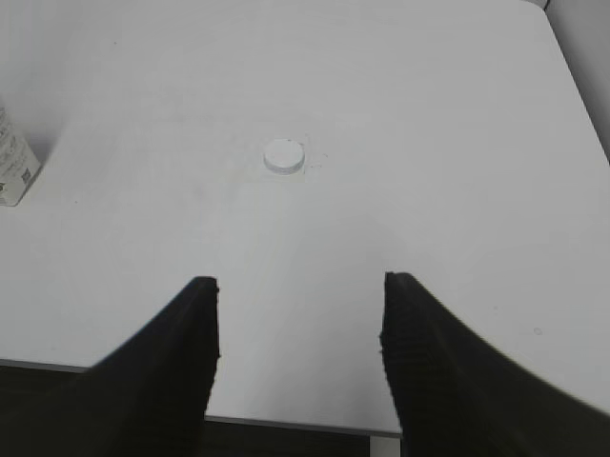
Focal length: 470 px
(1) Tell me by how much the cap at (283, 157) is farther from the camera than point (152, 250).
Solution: Approx. 0.066m
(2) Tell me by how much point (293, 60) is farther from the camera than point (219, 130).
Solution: Approx. 0.074m
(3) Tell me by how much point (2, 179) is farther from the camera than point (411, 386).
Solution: Approx. 0.288m
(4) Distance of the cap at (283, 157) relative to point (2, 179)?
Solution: Approx. 0.237m
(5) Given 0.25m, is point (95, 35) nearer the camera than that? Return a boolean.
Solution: False
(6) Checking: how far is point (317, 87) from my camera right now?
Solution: Approx. 0.517m
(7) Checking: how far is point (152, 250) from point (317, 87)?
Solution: Approx. 0.257m
